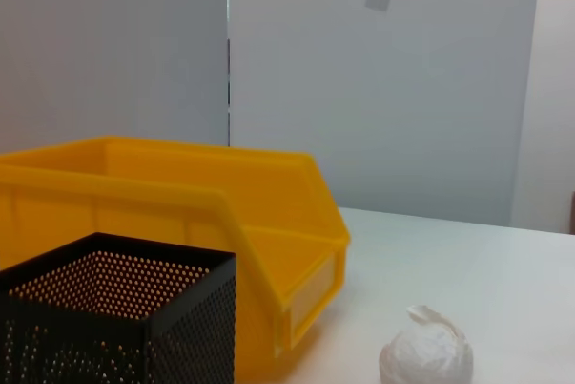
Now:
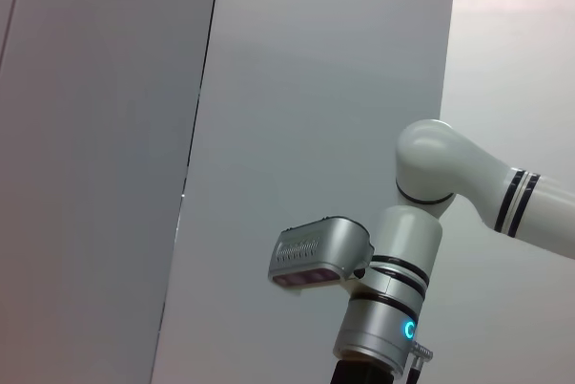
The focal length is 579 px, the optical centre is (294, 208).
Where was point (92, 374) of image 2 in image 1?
[166, 119]
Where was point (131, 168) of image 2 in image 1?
out of view
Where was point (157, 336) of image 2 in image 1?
[228, 78]
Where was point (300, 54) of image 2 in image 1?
out of view
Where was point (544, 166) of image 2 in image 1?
out of view
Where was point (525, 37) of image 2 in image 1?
out of view
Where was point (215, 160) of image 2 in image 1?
out of view
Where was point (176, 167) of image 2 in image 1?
out of view
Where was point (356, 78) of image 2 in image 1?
out of view
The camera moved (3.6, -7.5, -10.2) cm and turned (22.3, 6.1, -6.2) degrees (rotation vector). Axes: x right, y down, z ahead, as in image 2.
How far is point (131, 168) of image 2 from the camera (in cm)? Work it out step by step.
Same point in image 1: out of view, so can't triangulate
Depth by eye: about 79.0 cm
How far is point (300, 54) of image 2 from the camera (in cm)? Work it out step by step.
Same point in image 1: out of view, so can't triangulate
Depth by eye: about 96.6 cm
